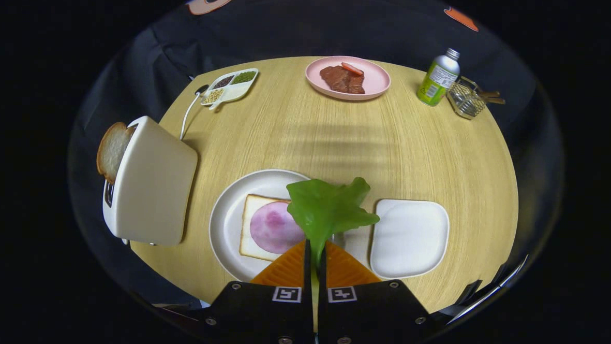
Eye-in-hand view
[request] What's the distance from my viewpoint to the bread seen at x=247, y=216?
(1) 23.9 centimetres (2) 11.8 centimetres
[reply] (1) 23.9 centimetres
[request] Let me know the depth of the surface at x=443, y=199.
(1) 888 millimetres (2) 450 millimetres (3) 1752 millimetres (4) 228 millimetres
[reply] (4) 228 millimetres
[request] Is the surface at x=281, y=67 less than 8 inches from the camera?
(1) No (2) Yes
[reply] (1) No
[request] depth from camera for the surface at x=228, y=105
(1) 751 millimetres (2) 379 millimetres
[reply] (2) 379 millimetres
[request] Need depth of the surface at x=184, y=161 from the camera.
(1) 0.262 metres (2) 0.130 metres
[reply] (1) 0.262 metres
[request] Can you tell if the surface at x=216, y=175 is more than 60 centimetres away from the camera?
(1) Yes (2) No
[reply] (2) No
